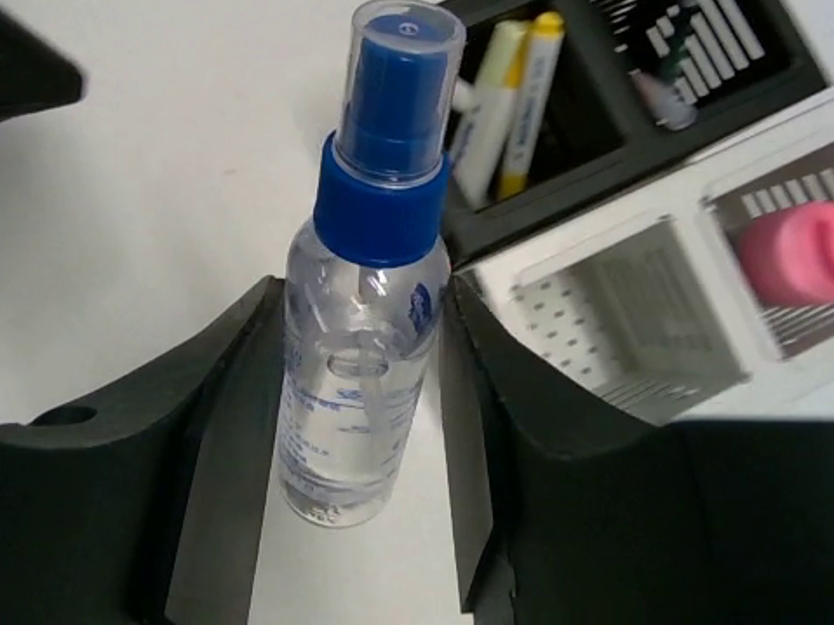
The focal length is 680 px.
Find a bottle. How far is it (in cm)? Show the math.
Pixel: (366, 260)
Edge pixels: (291, 247), (448, 279)
Apparent size = sqrt((448 - 291)^2 + (279 - 247)^2) = 160 px
True size: about 3.2 cm
Distance = focal length * true size / apparent size = 680 * 3.2 / 160 = 13.6 cm
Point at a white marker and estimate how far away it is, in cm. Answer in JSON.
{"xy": [544, 37], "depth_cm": 30.1}
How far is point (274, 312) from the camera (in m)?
0.13
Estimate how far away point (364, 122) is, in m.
0.11
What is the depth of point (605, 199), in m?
0.30
